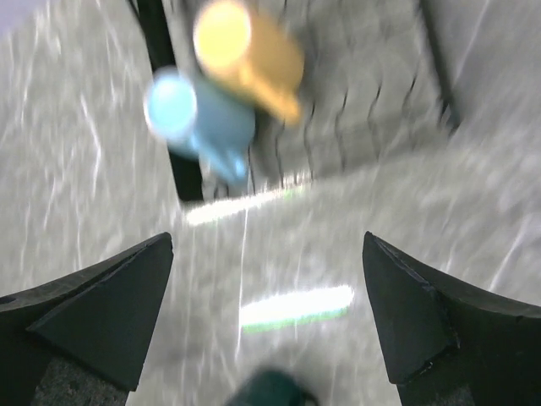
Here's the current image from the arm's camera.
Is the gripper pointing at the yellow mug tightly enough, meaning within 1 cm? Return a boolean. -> False
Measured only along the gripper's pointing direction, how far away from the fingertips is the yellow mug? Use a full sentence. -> Counting only the direction the gripper points, the yellow mug is ahead of the jaw tips by 18.8 cm.
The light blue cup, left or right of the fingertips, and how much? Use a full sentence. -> For the fingers to line up with the light blue cup, the hand should shift 6.4 cm to the left.
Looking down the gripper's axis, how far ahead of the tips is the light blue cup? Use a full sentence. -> Looking down the gripper's axis, the fingertips are behind the light blue cup by 16.5 cm.
